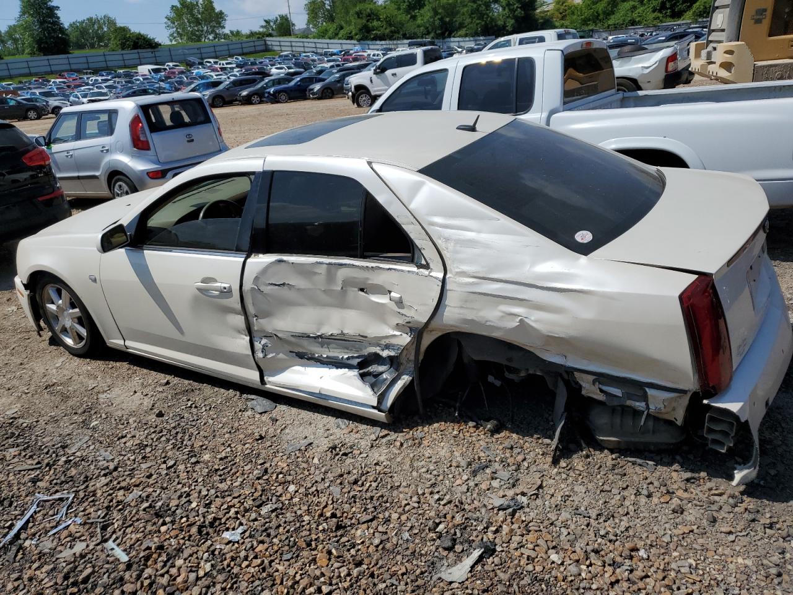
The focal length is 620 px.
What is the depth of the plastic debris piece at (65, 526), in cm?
298.4
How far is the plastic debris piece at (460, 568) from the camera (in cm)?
249.2
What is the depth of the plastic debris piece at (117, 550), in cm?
279.9
